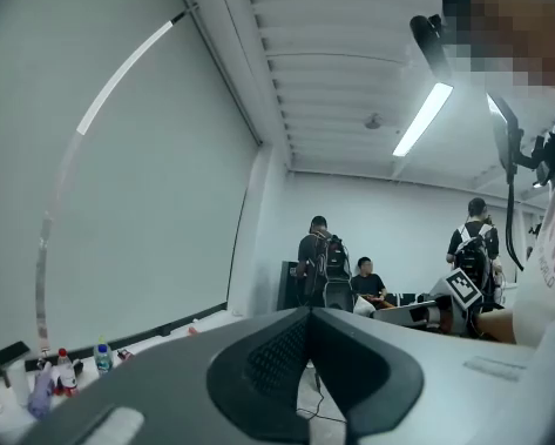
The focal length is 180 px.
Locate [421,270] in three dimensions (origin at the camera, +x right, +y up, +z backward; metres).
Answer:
(2.464, -0.851, -2.384)

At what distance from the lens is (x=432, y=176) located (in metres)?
2.557

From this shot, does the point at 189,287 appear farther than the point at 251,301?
No

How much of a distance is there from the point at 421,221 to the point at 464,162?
4.409 ft

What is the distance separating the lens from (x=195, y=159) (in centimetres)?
132.6

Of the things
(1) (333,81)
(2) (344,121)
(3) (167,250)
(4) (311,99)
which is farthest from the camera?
(2) (344,121)

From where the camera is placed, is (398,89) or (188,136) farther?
(398,89)

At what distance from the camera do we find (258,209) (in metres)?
2.227

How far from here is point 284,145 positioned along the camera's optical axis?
2.739m

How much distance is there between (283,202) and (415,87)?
266.0cm

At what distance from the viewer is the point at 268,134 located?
2.276 metres

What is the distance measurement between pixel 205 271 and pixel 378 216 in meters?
2.776

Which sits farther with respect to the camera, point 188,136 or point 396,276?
point 396,276

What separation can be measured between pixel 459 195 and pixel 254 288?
4.172m

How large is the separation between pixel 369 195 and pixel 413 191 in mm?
916

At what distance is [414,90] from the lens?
1308 mm

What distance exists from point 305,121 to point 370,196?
1.733 m

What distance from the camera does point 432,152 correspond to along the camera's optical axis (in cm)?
207.6

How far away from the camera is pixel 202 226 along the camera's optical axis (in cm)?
152.8

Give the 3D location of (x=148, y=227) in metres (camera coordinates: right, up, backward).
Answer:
(-0.791, -0.027, -0.992)

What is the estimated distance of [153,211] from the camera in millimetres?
1017

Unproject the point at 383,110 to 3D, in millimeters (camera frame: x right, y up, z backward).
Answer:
(1264, 1415, -1740)

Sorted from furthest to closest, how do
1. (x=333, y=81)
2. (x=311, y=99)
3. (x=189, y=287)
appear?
(x=311, y=99) > (x=333, y=81) > (x=189, y=287)
